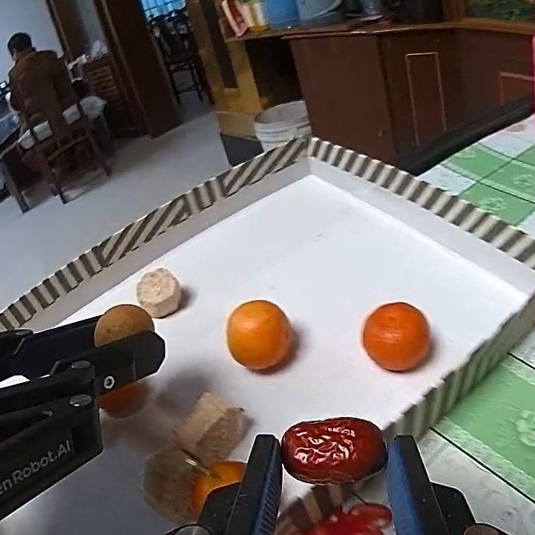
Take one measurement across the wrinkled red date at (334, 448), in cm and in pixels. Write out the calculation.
Physical size ≈ 1.8 cm
Edges: (334, 418), (334, 484)
Size in the image = 484 - 418 = 66 px
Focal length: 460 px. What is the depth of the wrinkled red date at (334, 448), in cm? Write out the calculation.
Depth = focal length × physical size / size in the image = 460 × 1.8 / 66 = 12.5 cm
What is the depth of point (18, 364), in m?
0.162
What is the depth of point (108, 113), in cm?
330.9
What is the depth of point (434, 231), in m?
0.277
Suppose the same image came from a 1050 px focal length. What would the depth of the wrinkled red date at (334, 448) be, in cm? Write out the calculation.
Depth = focal length × physical size / size in the image = 1050 × 1.8 / 66 = 28.6 cm
